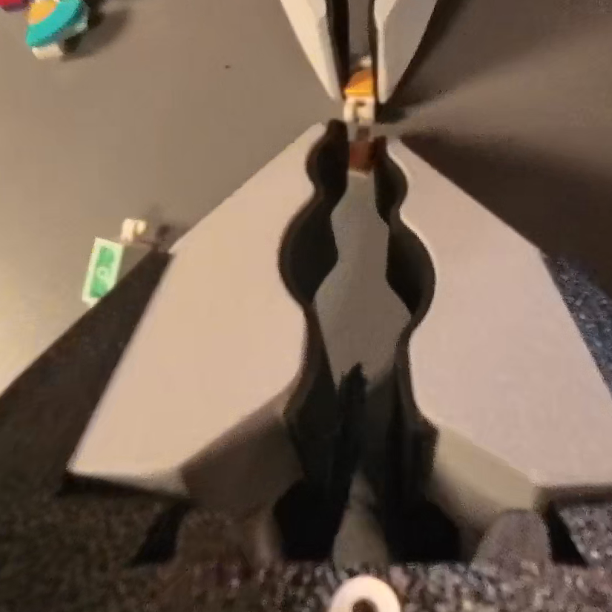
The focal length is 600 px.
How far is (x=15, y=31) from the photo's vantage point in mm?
191

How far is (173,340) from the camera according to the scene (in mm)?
84

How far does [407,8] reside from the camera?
0.435ft

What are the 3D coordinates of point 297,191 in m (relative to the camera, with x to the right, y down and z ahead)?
(-0.001, -0.022, 0.109)

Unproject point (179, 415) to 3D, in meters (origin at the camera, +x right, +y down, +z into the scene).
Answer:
(-0.015, 0.012, 0.075)

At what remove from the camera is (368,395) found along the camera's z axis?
0.145 m

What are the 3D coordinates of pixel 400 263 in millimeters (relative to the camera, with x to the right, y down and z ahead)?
(17, -8, 104)

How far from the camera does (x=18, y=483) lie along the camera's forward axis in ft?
0.231

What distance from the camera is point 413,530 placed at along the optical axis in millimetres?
138

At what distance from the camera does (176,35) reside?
0.177 meters

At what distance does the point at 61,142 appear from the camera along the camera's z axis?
7.03 inches

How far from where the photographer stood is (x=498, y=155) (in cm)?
14.7
